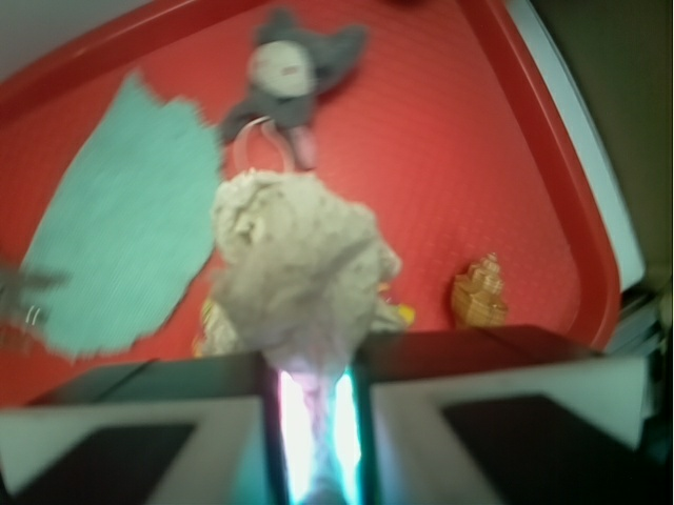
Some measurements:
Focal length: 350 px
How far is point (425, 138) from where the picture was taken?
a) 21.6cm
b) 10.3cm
a) 21.6cm
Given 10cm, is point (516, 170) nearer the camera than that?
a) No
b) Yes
a) No
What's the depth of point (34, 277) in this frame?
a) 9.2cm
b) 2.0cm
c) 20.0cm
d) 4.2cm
c) 20.0cm
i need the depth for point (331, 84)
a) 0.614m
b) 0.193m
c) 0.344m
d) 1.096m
b) 0.193m
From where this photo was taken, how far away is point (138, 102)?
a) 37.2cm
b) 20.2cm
b) 20.2cm
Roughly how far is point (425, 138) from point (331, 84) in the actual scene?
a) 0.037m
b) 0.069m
b) 0.069m
